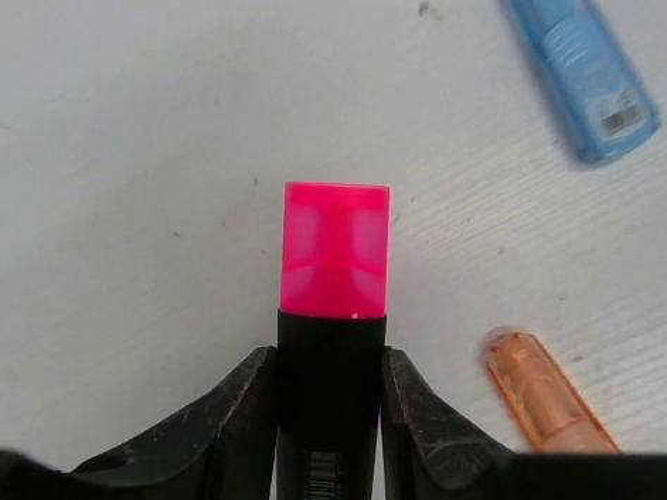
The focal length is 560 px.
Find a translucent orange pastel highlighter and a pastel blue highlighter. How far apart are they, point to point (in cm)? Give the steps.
Translucent orange pastel highlighter: at (547, 401), depth: about 19.1 cm
Pastel blue highlighter: at (575, 54), depth: about 18.5 cm
Difference across the image: about 11.8 cm
Depth difference = 19.1 - 18.5 = 0.6 cm
Distance = sqrt(difference across the image^2 + depth difference^2) = sqrt(11.8^2 + 0.6^2) = 11.8 cm
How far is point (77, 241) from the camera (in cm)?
22.2
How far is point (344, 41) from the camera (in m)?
0.207
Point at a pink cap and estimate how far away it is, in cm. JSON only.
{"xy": [334, 247], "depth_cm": 12.7}
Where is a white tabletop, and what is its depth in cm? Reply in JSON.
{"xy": [80, 167], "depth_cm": 22.1}
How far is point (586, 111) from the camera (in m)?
0.185
